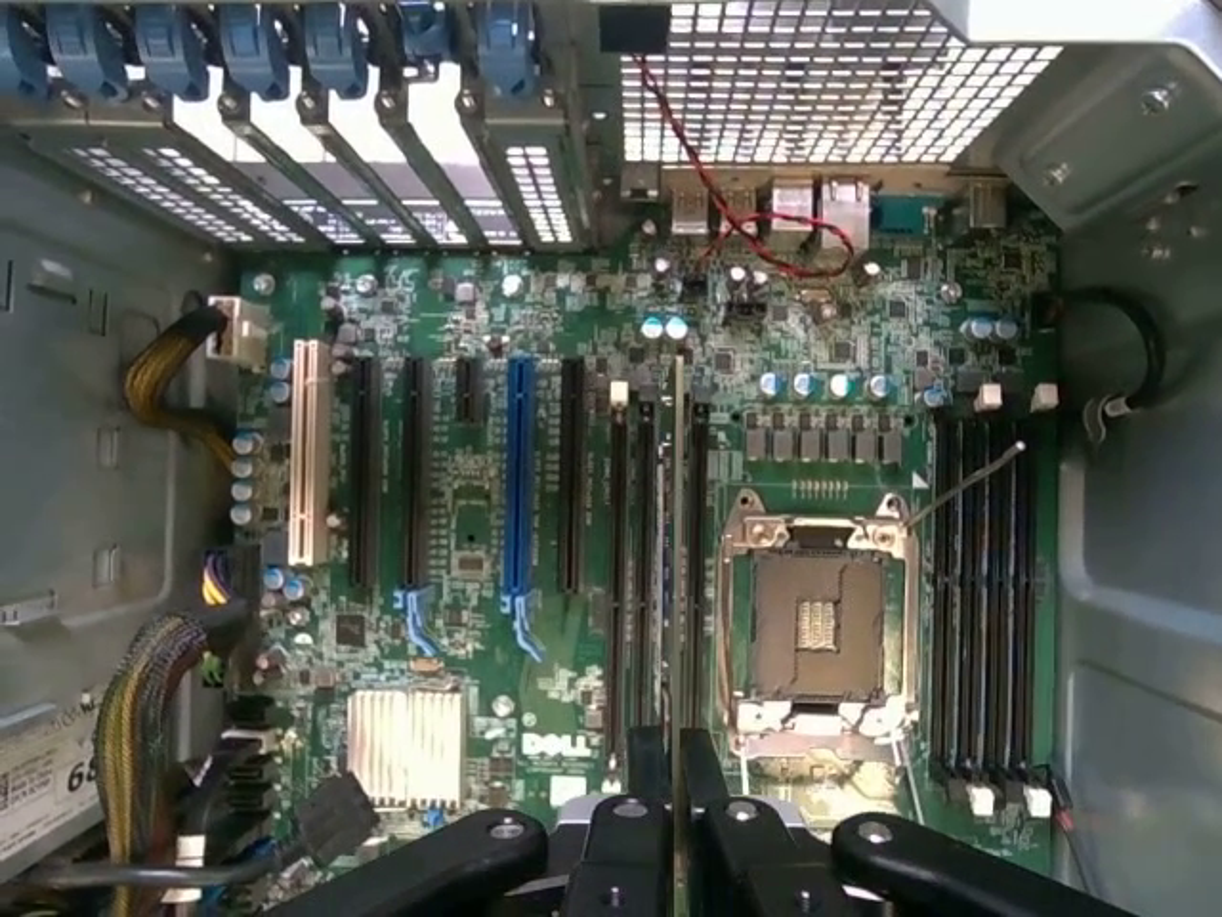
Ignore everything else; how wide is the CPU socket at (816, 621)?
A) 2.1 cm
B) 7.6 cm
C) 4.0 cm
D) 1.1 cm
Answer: B
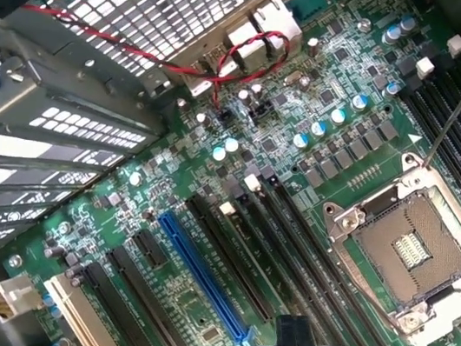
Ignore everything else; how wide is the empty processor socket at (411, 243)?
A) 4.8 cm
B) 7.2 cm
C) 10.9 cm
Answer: A
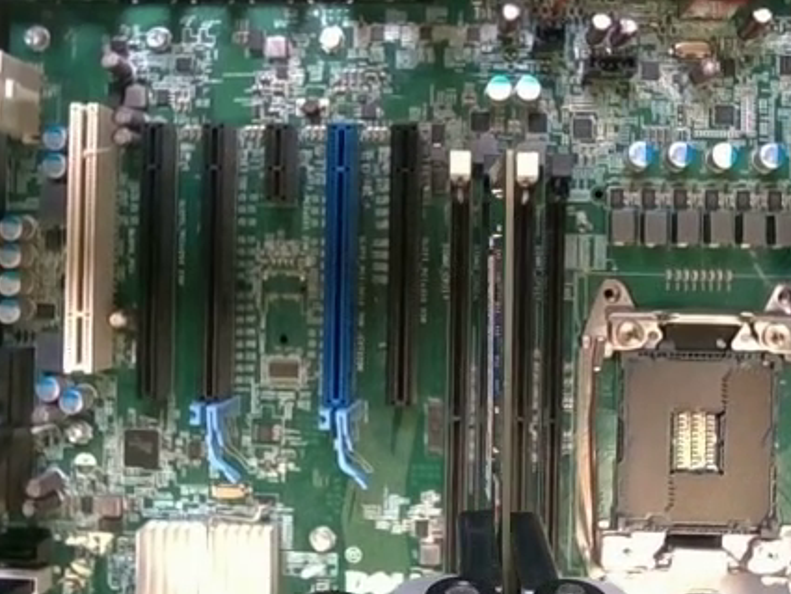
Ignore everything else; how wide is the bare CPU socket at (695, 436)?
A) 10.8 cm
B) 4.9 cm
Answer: B
